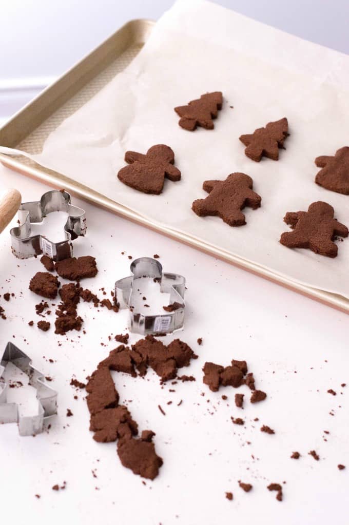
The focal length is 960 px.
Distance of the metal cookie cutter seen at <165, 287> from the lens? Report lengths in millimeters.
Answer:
About 922 millimeters
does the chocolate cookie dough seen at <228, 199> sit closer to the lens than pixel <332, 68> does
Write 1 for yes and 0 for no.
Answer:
1
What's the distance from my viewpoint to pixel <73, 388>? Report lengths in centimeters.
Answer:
About 84.2 centimeters
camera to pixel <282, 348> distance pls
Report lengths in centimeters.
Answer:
About 88.7 centimeters
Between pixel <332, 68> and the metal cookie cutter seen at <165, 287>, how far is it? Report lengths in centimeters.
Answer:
About 40.1 centimeters
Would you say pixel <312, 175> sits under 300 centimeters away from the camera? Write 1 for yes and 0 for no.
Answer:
1
